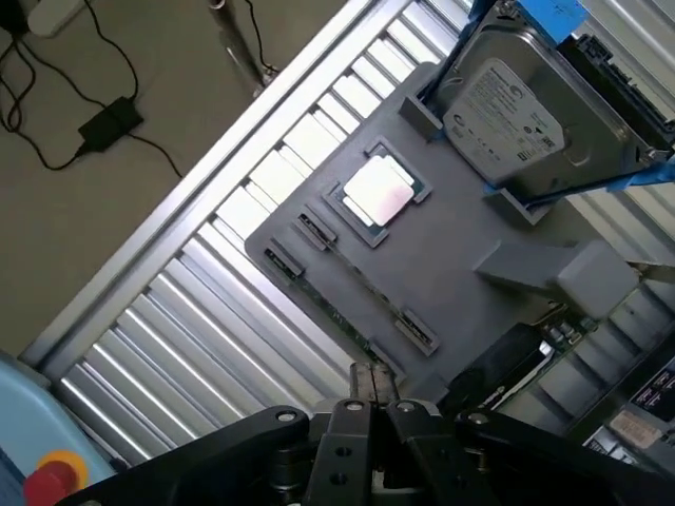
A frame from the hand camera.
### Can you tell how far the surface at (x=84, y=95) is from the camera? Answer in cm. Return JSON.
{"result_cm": 120.5}

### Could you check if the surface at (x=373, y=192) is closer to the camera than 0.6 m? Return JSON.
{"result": true}

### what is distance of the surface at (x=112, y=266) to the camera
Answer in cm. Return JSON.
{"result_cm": 33.9}

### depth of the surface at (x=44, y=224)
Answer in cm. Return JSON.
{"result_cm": 122.8}

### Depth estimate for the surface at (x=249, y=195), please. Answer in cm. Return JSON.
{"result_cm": 33.6}

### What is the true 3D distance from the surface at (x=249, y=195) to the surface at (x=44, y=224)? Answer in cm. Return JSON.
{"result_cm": 120.1}

